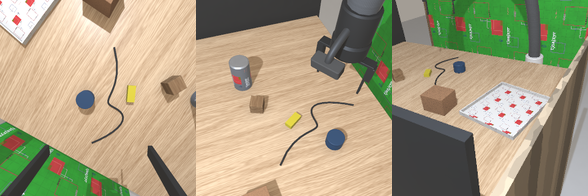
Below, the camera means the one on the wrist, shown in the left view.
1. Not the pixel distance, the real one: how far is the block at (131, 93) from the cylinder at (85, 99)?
147 millimetres
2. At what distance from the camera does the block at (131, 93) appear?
348 millimetres
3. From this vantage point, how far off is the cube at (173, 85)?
313 millimetres
